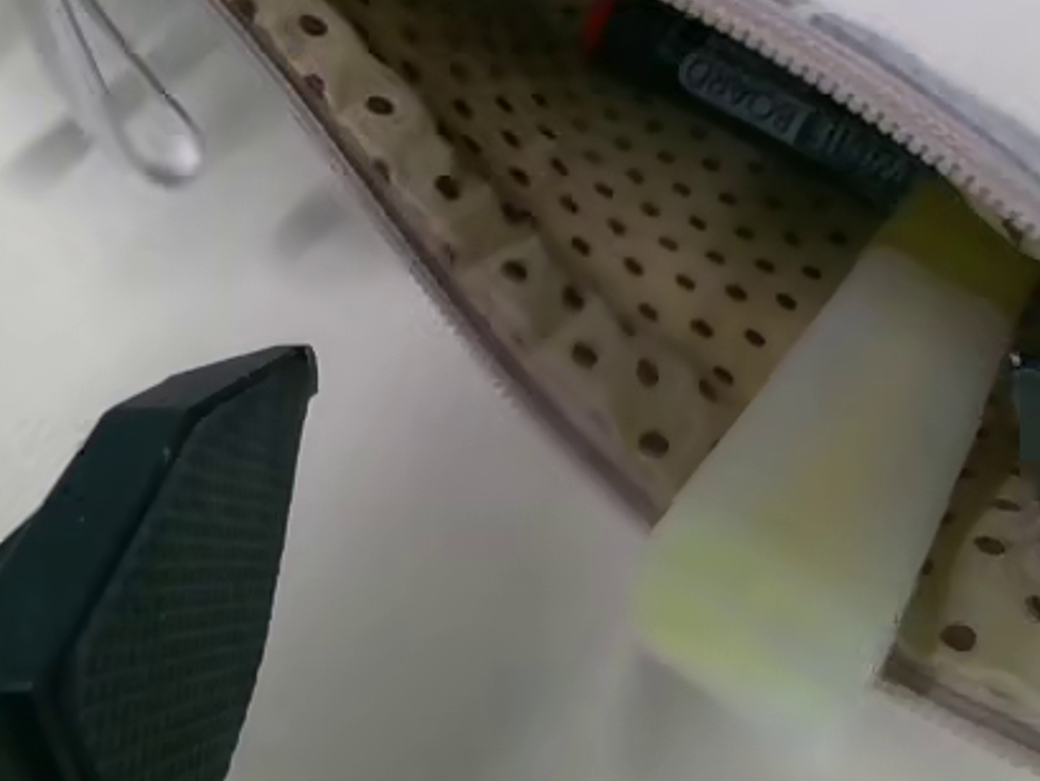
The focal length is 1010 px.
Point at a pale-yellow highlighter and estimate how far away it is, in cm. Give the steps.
Position in the image: (827, 449)
Edges: (756, 395), (938, 516)
Size in pixels = √((938 − 756)² + (516 − 395)²) = 219 px
Actual size ≈ 2.3 cm
Depth = focal length × actual size ÷ size in pixels = 1010 × 2.3 ÷ 219 = 10.6 cm
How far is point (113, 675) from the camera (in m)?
0.06
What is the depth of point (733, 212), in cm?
15.1
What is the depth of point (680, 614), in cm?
10.0
